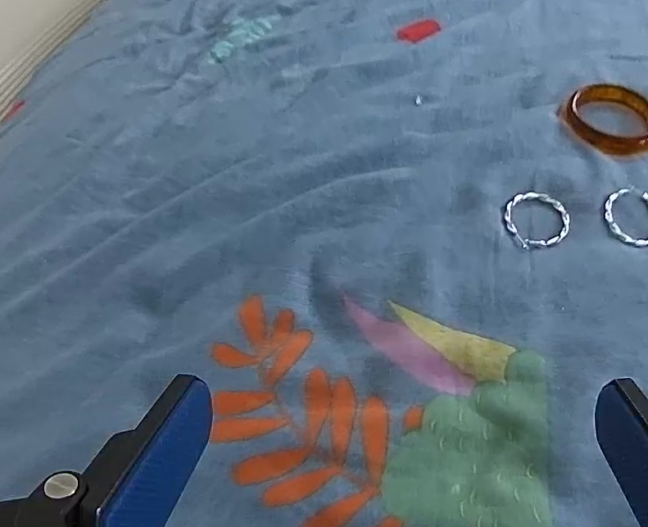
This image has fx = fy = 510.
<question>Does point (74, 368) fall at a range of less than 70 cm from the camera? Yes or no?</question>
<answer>yes</answer>
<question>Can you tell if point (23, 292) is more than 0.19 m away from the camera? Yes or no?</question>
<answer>yes</answer>
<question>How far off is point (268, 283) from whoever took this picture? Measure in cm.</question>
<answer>approximately 28.7 cm</answer>
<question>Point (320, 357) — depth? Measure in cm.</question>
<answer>approximately 25.3 cm</answer>
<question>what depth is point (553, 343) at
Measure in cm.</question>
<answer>approximately 23.1 cm</answer>
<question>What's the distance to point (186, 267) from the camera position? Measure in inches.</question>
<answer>approximately 12.0 in</answer>
